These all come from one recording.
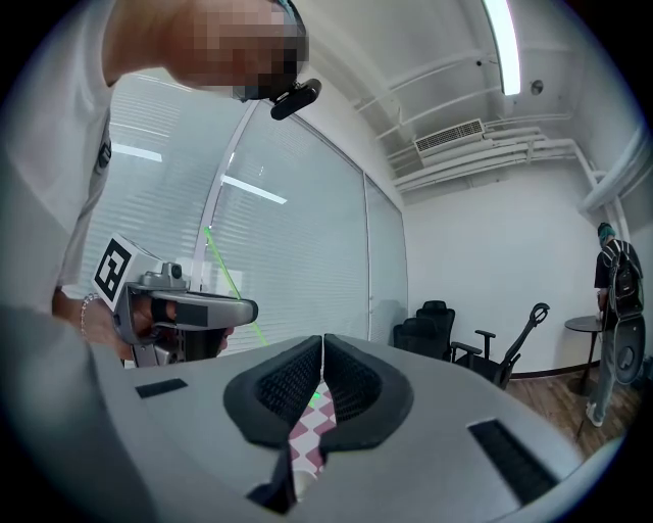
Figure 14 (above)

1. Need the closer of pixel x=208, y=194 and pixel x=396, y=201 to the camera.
pixel x=208, y=194
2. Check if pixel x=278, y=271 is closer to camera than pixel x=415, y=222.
Yep.
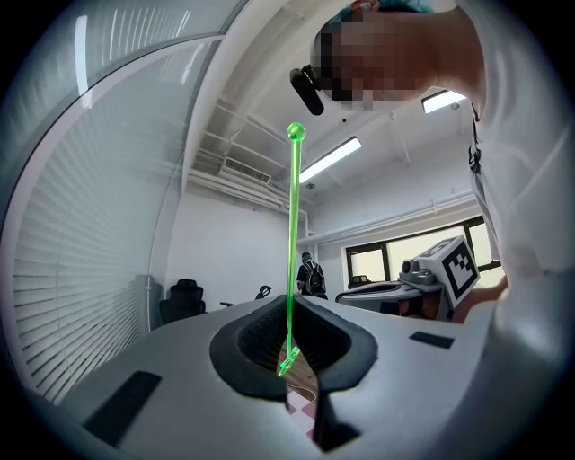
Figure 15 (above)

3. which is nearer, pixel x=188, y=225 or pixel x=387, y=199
It looks like pixel x=188, y=225 is nearer.
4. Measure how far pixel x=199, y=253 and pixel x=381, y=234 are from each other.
Looks like 347.5 cm.
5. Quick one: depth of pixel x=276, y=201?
It's 284.3 cm away.
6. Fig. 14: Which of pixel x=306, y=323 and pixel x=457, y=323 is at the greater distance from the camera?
Pixel x=457, y=323 is more distant.
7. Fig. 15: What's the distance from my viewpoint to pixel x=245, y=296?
233.1 cm or so.
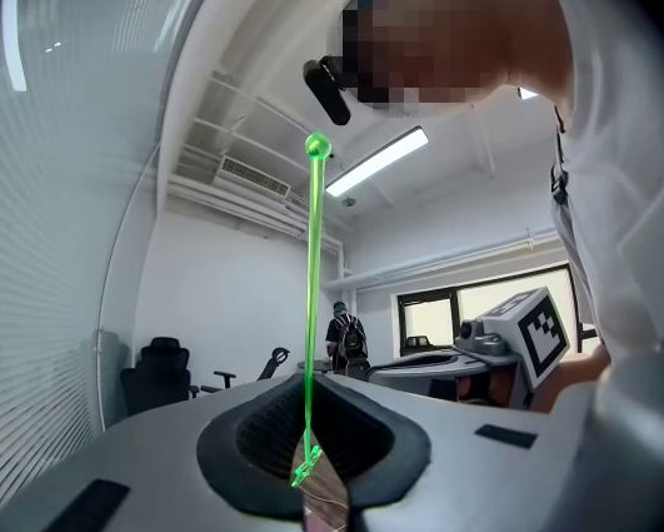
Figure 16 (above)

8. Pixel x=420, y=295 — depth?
Maybe 287.2 cm.
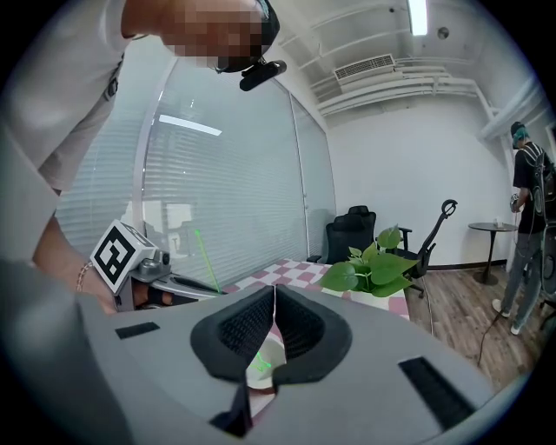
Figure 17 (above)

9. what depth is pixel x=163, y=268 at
Roughly 15.9 cm.
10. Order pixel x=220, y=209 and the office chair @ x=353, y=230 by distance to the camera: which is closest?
Pixel x=220, y=209 is closer.
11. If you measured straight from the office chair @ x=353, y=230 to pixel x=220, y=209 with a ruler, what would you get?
Just about 128.3 cm.
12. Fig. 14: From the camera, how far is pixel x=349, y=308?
That's 96.3 cm.
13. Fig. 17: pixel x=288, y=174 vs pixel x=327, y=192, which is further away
That's pixel x=327, y=192.
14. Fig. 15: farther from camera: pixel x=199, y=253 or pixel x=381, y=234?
I think pixel x=381, y=234.
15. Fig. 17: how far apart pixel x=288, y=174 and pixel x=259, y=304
Approximately 97.9 cm.
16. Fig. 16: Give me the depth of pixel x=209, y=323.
About 183.3 cm from the camera.
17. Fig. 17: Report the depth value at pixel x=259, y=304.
Pixel x=259, y=304 sits about 8.2 cm away.
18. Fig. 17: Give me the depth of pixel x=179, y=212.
40.9 cm, roughly.
